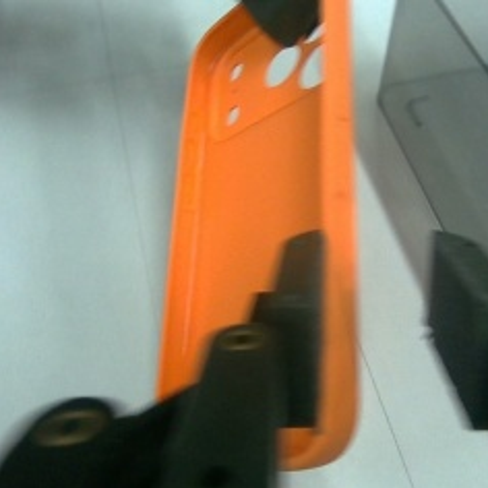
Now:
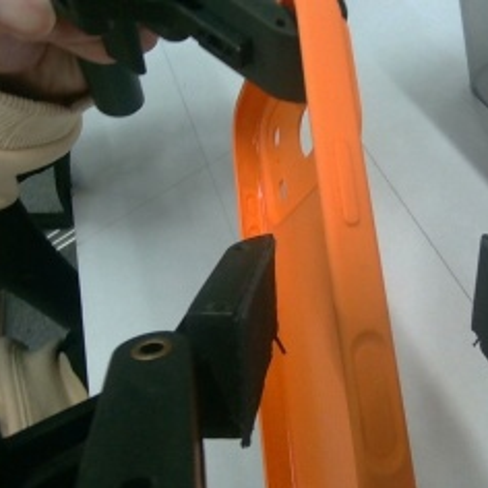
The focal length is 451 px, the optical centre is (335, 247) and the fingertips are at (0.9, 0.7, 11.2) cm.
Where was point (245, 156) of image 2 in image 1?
[201, 77]
